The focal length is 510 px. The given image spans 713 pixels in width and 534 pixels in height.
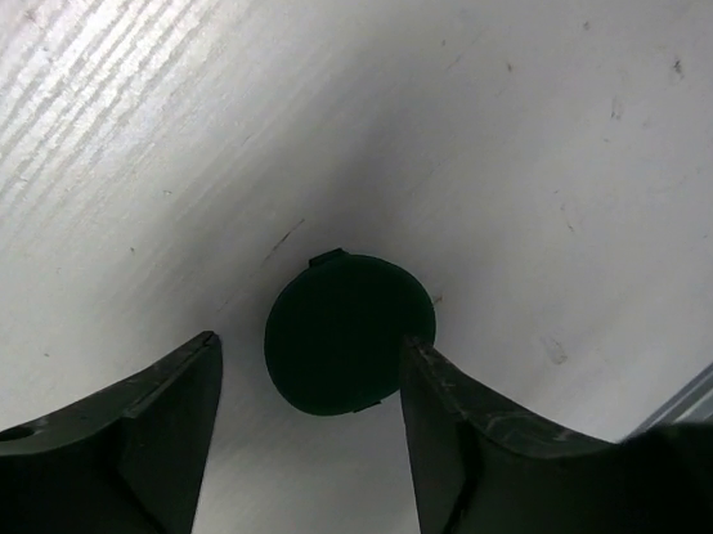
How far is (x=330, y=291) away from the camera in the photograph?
147 mm

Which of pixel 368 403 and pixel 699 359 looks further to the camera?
pixel 699 359

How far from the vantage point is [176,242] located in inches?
5.45

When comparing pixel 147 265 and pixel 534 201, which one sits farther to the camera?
pixel 534 201

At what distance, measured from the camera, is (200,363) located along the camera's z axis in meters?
0.120

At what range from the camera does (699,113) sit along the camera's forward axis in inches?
6.48

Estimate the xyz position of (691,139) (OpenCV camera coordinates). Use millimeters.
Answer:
(106, -40, 167)

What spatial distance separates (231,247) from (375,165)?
0.154 ft

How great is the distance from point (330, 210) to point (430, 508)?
8.2 cm

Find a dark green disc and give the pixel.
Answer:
(349,335)

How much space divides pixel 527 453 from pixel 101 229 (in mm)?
119

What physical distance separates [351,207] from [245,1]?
5.9 cm

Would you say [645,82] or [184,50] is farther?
[645,82]

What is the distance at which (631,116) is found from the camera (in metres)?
0.159

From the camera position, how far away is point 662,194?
0.561 ft

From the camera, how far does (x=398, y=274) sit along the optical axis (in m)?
0.150

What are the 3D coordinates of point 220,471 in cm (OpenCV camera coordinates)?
(-4.6, 6.9, 16.5)

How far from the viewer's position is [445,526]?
89 millimetres
